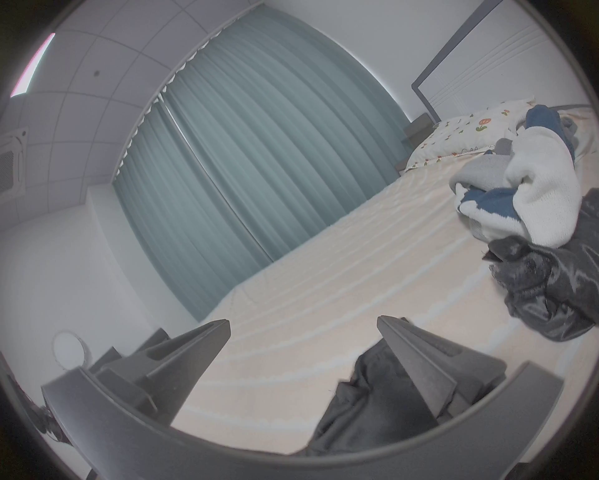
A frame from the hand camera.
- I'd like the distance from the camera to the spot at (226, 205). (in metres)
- 1.420 m
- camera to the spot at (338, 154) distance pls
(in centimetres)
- 116.9 cm
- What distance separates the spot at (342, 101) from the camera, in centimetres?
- 104.1 cm
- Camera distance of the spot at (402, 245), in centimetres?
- 31.1 cm
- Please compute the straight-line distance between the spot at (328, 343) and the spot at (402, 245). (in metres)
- 0.247 m
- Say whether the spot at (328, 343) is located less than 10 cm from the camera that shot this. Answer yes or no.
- no
